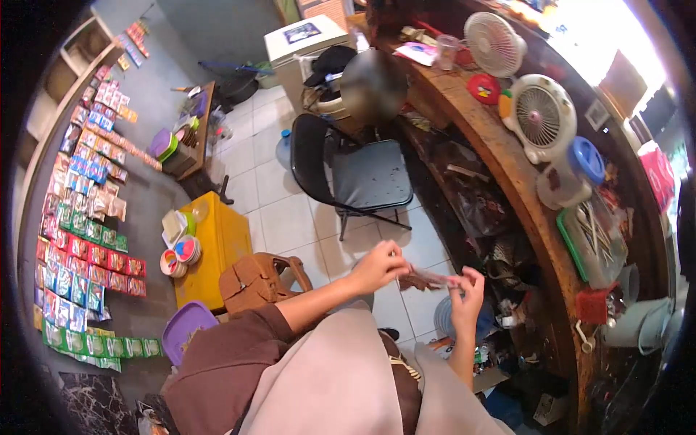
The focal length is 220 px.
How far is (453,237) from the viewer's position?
1353mm

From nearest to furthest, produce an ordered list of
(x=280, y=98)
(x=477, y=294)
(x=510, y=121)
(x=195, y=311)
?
(x=477, y=294)
(x=510, y=121)
(x=195, y=311)
(x=280, y=98)

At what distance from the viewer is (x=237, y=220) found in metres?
1.481

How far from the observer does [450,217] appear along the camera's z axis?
137.8cm

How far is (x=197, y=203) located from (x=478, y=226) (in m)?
1.599

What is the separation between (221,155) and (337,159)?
1553 mm

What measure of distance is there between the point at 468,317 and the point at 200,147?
1.957 metres

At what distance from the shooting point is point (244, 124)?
201.3 centimetres

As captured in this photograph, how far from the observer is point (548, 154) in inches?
16.91

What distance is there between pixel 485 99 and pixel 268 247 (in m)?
1.598

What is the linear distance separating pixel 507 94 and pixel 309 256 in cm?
145.4

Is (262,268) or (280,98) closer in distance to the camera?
(262,268)

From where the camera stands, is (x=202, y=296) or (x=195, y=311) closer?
(x=195, y=311)

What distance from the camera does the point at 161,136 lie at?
3.632 feet

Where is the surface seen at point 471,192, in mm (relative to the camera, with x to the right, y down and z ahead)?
(497, -134, 847)

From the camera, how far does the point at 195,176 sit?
5.344 ft

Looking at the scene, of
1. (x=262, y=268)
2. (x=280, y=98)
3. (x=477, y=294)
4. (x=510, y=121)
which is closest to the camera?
(x=477, y=294)

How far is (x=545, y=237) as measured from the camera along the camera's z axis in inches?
18.44

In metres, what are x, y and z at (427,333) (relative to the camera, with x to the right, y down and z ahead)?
(0.474, 0.707, 1.265)

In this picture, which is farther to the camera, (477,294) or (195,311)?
(195,311)

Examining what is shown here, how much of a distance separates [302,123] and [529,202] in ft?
2.874

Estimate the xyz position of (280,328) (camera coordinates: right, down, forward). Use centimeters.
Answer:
(-12.8, 18.2, 34.4)

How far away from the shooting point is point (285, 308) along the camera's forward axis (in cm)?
37.4
